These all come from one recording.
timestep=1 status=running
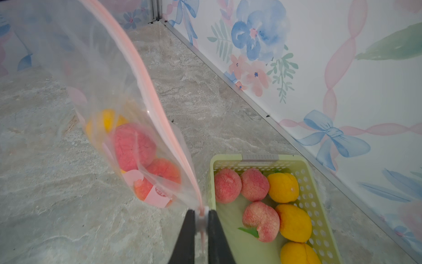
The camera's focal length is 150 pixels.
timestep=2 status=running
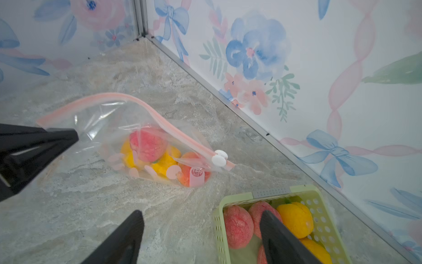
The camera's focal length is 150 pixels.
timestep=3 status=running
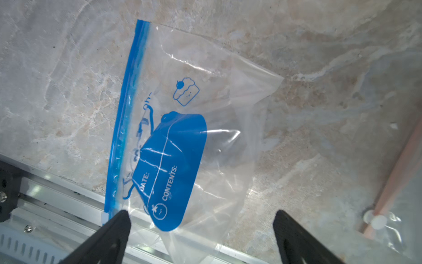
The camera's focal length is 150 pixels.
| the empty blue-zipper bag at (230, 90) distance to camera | 17.0 cm |
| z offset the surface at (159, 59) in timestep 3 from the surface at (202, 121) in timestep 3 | 5.7 cm |
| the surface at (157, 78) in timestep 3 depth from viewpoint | 17.0 cm |
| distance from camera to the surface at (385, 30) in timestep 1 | 26.4 cm |
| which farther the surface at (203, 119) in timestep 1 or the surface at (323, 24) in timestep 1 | the surface at (203, 119) in timestep 1 |
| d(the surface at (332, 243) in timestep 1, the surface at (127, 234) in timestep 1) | 37.3 cm |
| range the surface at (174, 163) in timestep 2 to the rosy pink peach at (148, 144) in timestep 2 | 5.3 cm |
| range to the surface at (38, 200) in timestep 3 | 18.9 cm |
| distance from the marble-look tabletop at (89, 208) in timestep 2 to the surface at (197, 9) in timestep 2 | 47.2 cm |
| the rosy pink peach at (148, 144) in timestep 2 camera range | 23.6 cm |
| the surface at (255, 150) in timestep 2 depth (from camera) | 41.7 cm |
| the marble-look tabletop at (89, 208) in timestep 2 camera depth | 26.4 cm |
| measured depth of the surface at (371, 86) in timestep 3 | 16.8 cm |
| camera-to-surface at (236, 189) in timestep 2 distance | 35.4 cm |
